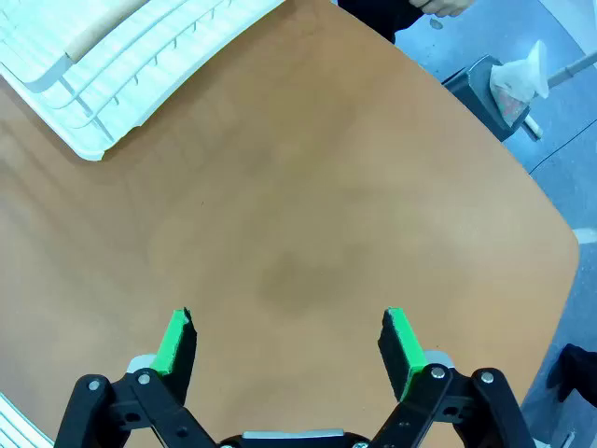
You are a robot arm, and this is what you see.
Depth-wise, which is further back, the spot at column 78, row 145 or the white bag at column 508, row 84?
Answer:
the white bag at column 508, row 84
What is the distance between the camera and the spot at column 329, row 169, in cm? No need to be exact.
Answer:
roughly 33 centimeters
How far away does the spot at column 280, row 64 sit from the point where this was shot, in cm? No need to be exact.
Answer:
roughly 33 centimeters
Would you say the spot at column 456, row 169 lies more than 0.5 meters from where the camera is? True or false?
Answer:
false
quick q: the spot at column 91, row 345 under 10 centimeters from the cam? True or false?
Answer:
false
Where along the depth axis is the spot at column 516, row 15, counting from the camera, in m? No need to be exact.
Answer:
roughly 1.53 meters
